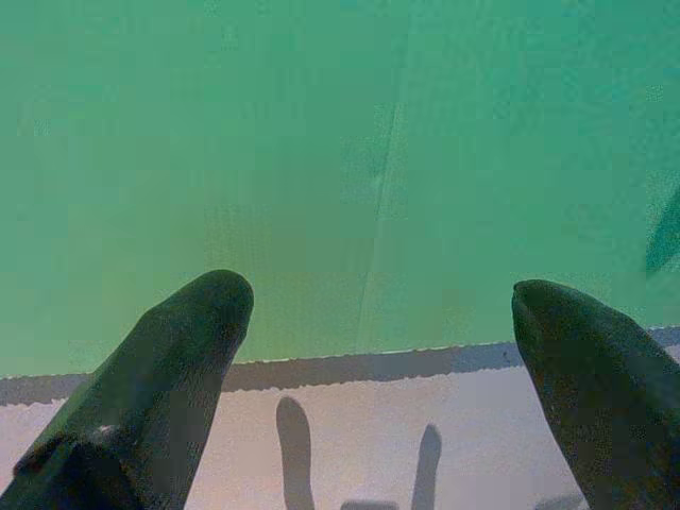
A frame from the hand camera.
Do you think the point at [279, 50] or the point at [491, 448] is closer to the camera?
point at [279, 50]
What's the distance to the point at [537, 87] from the camera position in cm? Leave out the unit.
12.1
Tell me the distance between the camera and the point at [594, 18]. I need it in cm. Leave out the unit.
11.2
Does the camera see the point at [108, 454] at a greater distance than the point at [438, 22]? Write 1 for yes and 0 for no.
0
Work out how far the point at [342, 187] is from the camera's viewpoint. I need it in cm. Leave out the unit.
13.0
